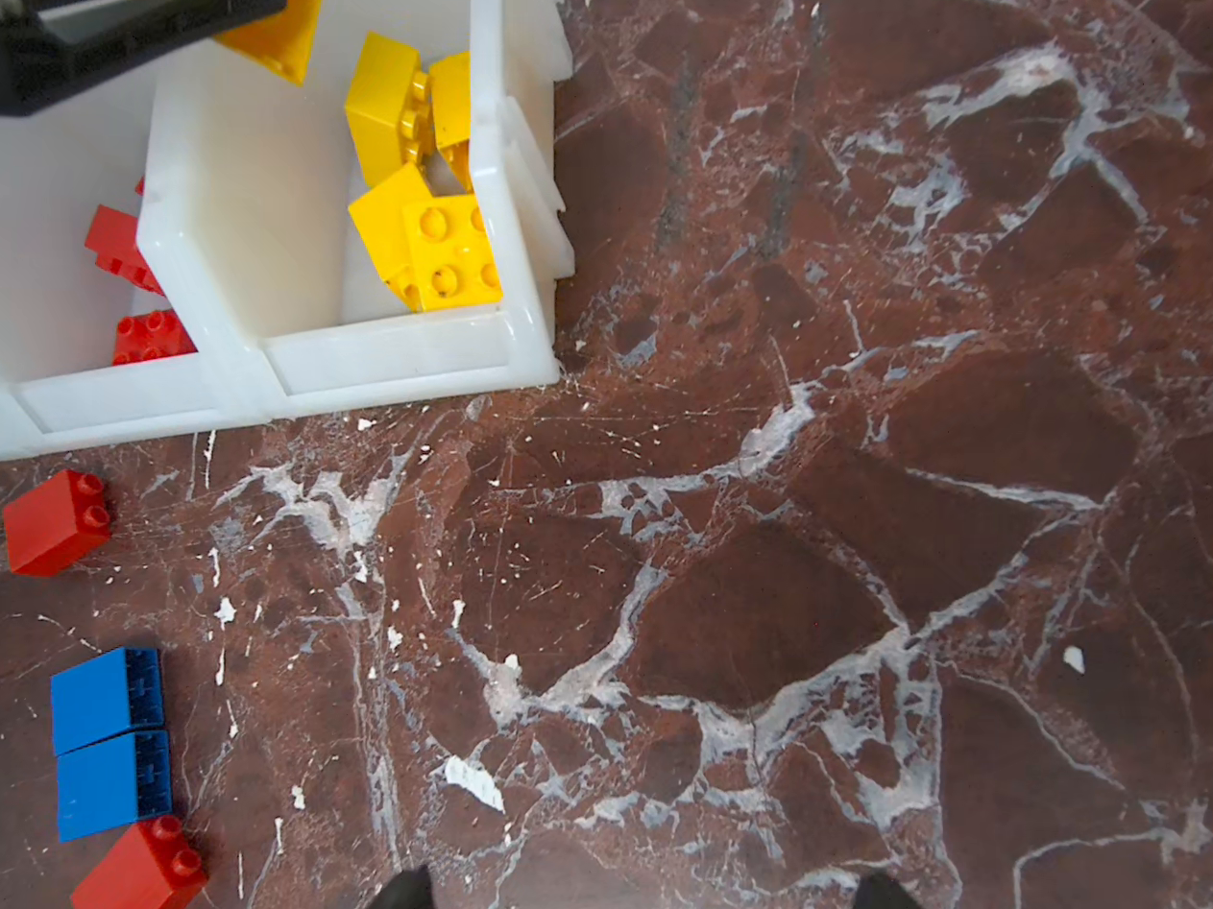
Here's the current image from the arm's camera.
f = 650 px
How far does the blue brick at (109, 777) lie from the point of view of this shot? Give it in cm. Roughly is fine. about 26 cm
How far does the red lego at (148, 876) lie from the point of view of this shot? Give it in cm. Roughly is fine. about 24 cm
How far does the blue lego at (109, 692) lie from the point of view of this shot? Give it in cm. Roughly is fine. about 26 cm
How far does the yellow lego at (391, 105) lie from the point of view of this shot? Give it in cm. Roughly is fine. about 24 cm
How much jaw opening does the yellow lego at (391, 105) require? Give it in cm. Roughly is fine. about 3 cm
